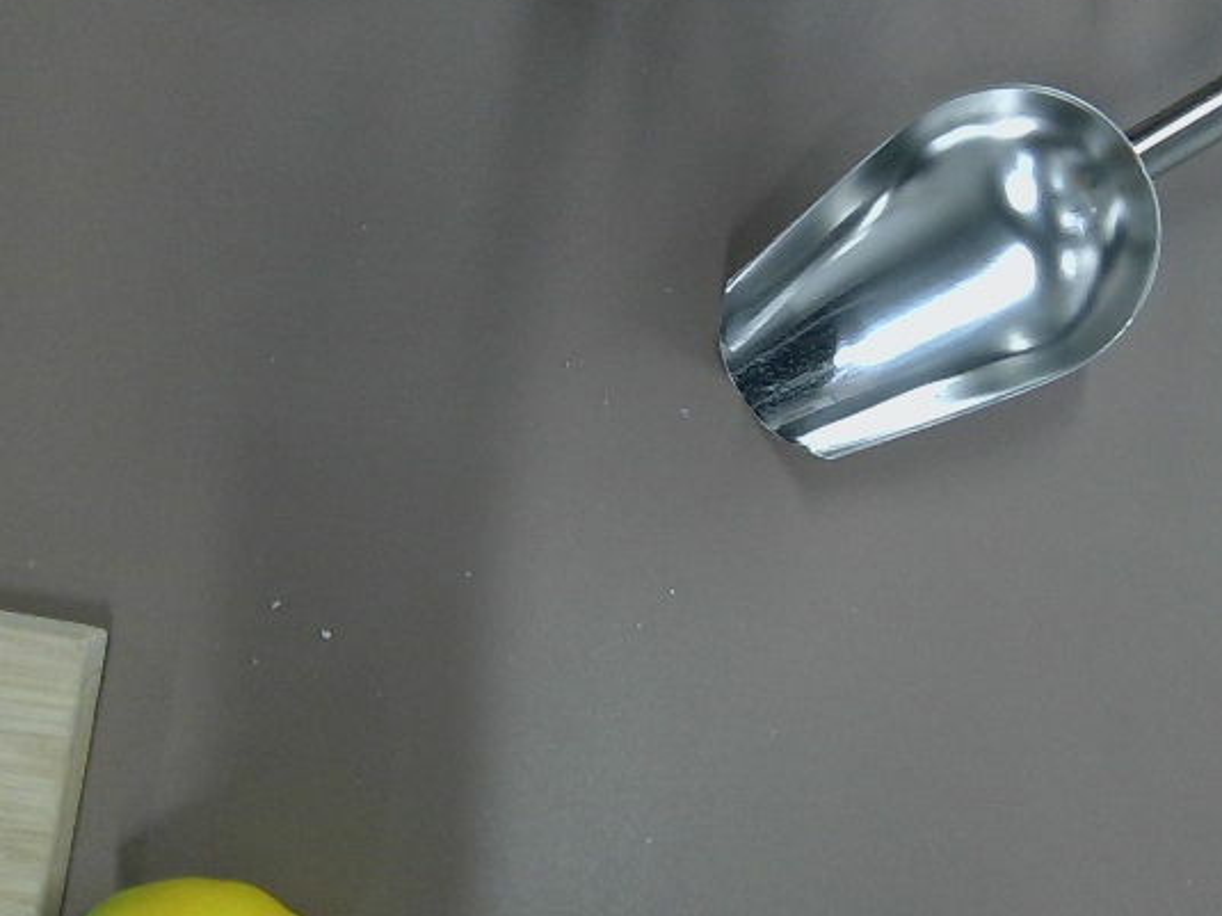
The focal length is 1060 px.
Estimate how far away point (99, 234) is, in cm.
35.7
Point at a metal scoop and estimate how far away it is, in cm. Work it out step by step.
Position in the image: (951, 302)
Endpoints: (987, 90), (1140, 304)
Apparent size = sqrt((1140 - 987)^2 + (304 - 90)^2) = 263 px
Real size ≈ 8.6 cm
Distance = focal length * real size / apparent size = 1060 * 8.6 / 263 = 34.7 cm
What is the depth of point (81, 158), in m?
0.356
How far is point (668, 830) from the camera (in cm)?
37.4
